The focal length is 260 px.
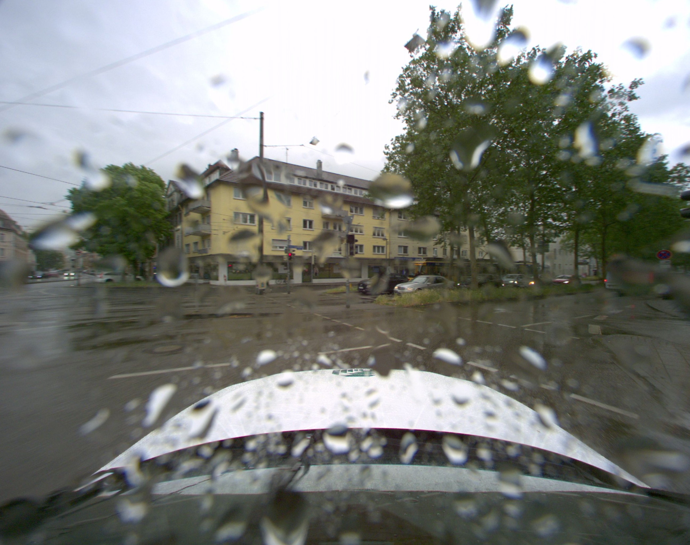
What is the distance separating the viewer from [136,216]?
2669 centimetres

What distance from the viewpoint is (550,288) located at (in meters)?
18.5

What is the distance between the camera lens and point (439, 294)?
13311 millimetres

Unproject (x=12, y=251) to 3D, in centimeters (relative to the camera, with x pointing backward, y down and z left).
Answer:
(-5894, -450, 7699)

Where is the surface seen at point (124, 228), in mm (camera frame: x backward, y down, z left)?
(-28740, -4699, 25113)

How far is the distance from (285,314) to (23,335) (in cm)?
637

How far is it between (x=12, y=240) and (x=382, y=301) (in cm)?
9143

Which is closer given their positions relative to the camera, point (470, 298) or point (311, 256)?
point (470, 298)

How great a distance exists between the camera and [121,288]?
24383 mm

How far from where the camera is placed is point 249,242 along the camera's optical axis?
2959 centimetres

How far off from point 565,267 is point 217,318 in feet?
279

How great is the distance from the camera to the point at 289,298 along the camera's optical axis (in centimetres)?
1512

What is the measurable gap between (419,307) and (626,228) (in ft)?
114

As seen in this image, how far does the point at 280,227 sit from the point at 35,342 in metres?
26.8

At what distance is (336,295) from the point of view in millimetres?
16901

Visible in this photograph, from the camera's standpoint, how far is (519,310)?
10.6m

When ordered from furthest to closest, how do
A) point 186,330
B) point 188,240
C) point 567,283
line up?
1. point 188,240
2. point 567,283
3. point 186,330

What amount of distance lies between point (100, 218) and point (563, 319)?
128 ft

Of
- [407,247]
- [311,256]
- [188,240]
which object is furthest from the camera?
[407,247]

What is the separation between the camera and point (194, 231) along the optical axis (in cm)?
3003

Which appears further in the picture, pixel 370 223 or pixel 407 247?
pixel 407 247

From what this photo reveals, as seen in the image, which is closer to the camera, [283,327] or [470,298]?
[283,327]

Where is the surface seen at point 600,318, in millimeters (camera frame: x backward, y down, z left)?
(-8950, 1613, -8708)
